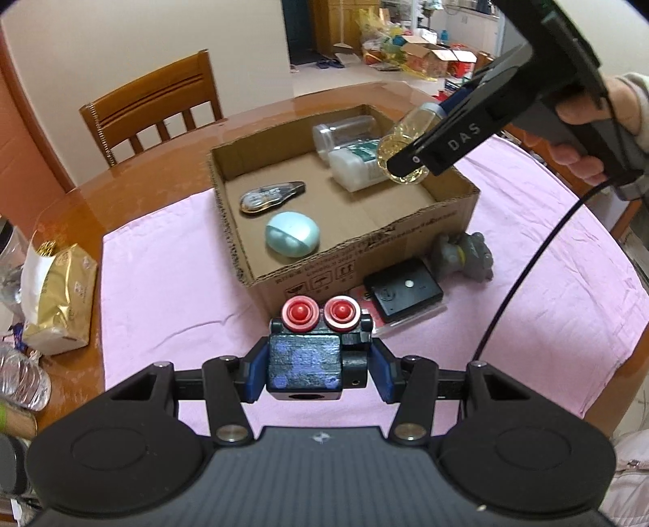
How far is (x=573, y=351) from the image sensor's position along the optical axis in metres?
0.238

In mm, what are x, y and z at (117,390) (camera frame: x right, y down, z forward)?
(-61, 35, 70)

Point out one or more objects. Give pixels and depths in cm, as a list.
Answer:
- pink cloth [162, 284]: 32.6 cm
- dark blue toy train [304, 361]: 13.1 cm

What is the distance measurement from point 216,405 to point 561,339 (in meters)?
0.345

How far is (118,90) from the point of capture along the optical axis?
0.554 meters

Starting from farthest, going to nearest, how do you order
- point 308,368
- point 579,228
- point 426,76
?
point 426,76 → point 579,228 → point 308,368

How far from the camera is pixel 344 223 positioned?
0.339 meters

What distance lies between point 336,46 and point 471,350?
387.0 centimetres

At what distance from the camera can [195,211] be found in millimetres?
392

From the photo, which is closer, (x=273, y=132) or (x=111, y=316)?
(x=111, y=316)

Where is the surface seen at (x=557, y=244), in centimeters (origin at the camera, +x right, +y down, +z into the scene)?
(32.2, -3.9, 31.7)

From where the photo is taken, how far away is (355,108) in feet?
1.326

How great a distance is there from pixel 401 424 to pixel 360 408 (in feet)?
0.634

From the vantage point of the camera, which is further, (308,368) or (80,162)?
(80,162)

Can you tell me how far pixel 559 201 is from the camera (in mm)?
362

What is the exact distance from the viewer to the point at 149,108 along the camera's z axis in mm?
626

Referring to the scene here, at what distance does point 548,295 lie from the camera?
0.280 metres

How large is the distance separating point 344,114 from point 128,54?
1.798m
